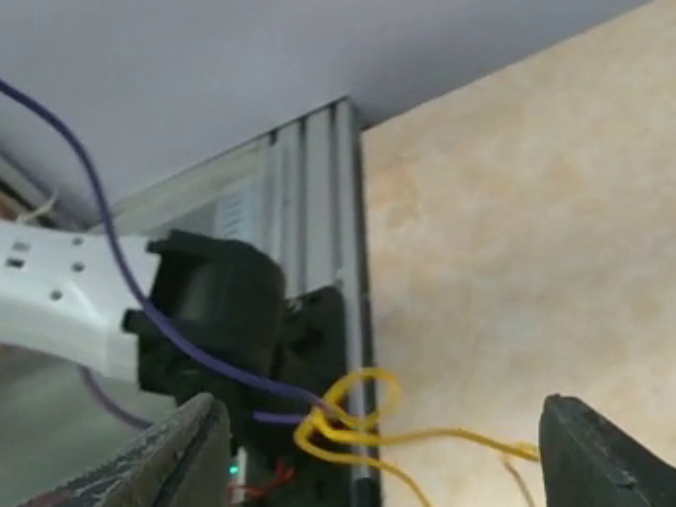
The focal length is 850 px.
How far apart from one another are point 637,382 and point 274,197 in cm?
35.7

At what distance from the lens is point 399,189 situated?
0.633 m

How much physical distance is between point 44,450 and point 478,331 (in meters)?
0.351

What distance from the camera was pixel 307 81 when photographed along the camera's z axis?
2.388 ft

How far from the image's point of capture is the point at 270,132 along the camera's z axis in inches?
30.03

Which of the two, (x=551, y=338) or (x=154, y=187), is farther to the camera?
(x=154, y=187)

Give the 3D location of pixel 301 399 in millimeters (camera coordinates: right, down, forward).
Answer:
(-20, 85, 495)

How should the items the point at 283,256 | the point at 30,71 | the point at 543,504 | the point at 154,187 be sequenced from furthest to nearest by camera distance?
the point at 154,187 > the point at 30,71 > the point at 283,256 > the point at 543,504

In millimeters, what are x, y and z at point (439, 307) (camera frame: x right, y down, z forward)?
(66, 35, 542)

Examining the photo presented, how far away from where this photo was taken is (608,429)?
0.394 ft

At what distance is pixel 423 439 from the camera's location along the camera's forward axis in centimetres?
48.8

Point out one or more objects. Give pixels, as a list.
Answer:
- purple strand [36,109]

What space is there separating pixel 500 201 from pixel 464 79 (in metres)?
0.189

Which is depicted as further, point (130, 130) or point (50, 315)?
point (130, 130)

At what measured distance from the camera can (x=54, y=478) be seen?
628 millimetres

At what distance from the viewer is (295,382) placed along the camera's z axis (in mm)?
534

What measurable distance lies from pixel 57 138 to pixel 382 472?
0.445 meters

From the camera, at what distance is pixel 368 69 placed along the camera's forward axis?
71.9 centimetres
